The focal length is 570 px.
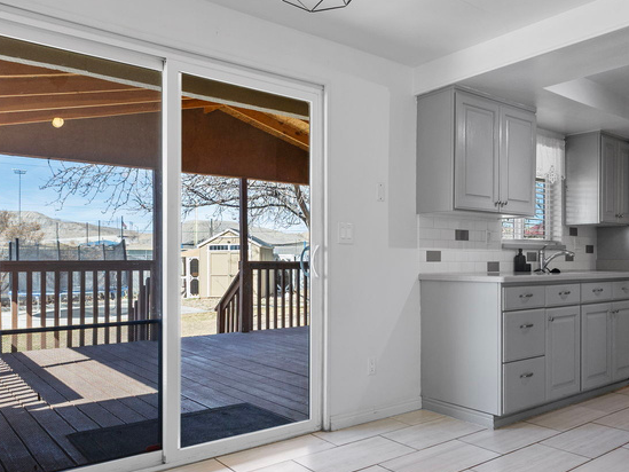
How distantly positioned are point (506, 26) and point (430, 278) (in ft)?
5.45

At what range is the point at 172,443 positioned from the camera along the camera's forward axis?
113 inches

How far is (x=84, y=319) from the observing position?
2697 mm

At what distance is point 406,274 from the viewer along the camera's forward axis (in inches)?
157

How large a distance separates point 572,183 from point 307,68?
3.24 meters

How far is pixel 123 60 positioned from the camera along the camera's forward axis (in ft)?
9.37

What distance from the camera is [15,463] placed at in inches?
97.2

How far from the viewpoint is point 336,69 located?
3649 mm

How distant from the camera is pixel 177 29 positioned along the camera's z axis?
2.96 m

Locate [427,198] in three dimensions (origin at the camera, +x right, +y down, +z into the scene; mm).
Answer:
(786, -252, 4003)

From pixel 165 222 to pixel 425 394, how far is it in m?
2.23

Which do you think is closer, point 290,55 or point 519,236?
point 290,55

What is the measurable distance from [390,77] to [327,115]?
0.68 m

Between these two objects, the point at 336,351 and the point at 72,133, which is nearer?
the point at 72,133

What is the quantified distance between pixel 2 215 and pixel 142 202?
634 mm

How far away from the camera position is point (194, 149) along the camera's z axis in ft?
10.2

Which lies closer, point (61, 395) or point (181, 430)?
point (61, 395)

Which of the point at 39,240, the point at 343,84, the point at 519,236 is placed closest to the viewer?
the point at 39,240

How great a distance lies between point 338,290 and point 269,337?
26.1 inches

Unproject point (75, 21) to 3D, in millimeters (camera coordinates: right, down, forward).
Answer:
(-1082, -966, 2642)

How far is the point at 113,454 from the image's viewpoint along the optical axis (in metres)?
2.72

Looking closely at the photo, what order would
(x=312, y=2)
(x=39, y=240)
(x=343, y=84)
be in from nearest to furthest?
(x=39, y=240) → (x=312, y=2) → (x=343, y=84)

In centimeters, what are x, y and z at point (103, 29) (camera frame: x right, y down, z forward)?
(-98, -96, 273)
